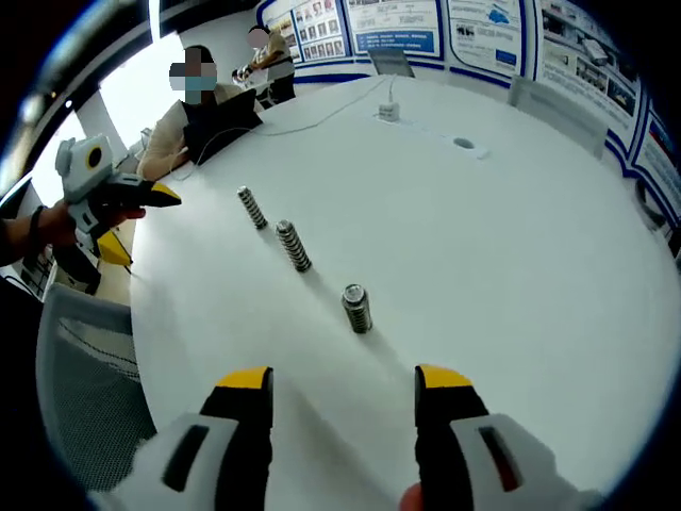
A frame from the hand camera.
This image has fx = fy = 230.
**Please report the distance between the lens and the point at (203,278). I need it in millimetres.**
About 224 millimetres.

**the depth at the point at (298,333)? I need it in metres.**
I'd say 0.174 metres.

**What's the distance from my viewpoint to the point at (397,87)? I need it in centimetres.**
The point at (397,87) sits about 59.2 centimetres away.

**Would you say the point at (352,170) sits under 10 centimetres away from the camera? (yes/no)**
no

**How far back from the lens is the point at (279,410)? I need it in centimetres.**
Roughly 13.8 centimetres from the viewpoint.

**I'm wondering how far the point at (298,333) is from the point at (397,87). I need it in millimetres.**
About 824 millimetres apart.

